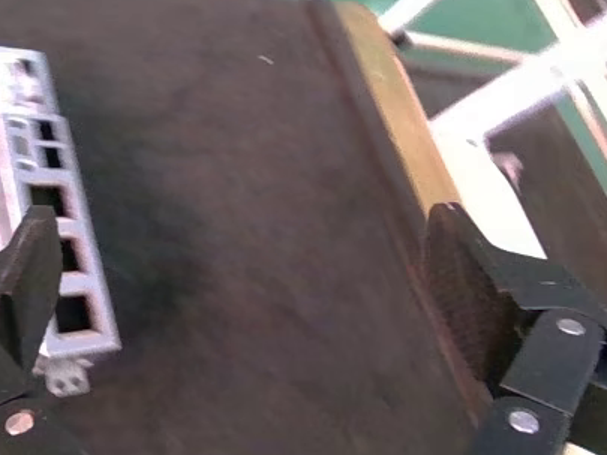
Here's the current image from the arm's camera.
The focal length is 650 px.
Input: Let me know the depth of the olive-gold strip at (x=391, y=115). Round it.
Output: 41 cm
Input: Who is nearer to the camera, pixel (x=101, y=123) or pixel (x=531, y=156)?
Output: Pixel (x=101, y=123)
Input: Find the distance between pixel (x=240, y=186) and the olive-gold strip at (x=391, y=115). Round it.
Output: 13 cm
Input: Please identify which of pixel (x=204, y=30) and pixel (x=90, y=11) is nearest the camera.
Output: Pixel (x=90, y=11)
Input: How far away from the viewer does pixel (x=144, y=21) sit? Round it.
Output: 32 cm
